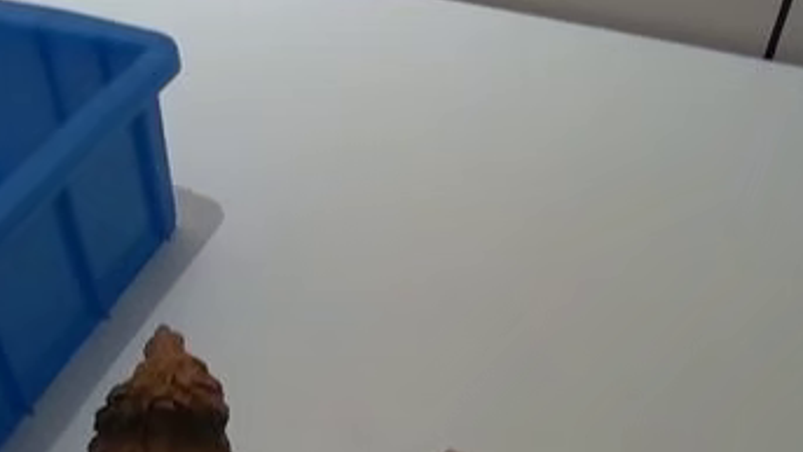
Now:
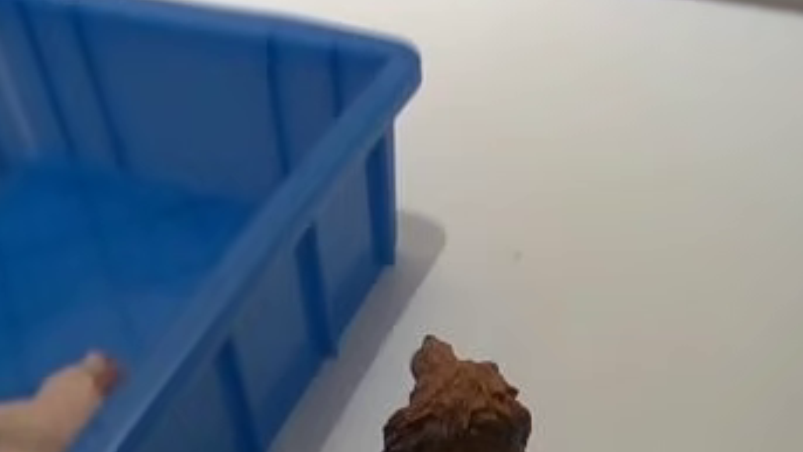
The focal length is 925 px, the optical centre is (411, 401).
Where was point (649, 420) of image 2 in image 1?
[386, 371]
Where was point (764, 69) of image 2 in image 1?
[529, 70]
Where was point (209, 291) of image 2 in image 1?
out of view
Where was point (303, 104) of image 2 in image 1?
[79, 90]
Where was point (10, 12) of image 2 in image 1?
out of view
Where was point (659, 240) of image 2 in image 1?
[415, 218]
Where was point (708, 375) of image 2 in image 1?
[442, 333]
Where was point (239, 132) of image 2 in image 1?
[24, 115]
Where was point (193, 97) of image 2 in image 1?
out of view
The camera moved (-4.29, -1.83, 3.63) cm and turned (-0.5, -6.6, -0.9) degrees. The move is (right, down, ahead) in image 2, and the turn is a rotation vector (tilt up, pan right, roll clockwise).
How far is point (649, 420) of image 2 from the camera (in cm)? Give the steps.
Match in image 1: (386, 371)
Lens distortion: small
Without the rotation = (386, 371) rotated by (0.5, 6.6, 0.9) degrees = (493, 363)
Disparity in x = 493 - 649 = -156 px
Pixels from centre = 493 - 411 = 82 px
Depth = (focal length * move right - pixels from centre * move ahead) / disparity = (925 * (-4.29) - 82 * 3.63) / (-156) = (-3968.25 - 297.66) / (-156) = -4265.91 / (-156) = 27.3 cm
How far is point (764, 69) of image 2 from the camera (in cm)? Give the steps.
Match in image 1: (529, 70)
Lens distortion: small
Without the rotation = (529, 70) rotated by (0.5, 6.6, 0.9) degrees = (645, 56)
Disparity in x = 645 - 764 = -119 px
Pixels from centre = 645 - 411 = 234 px
Depth = (focal length * move right - pixels from centre * move ahead) / disparity = (925 * (-4.29) - 234 * 3.63) / (-119) = (-3968.25 - 849.42) / (-119) = -4817.67 / (-119) = 40.5 cm
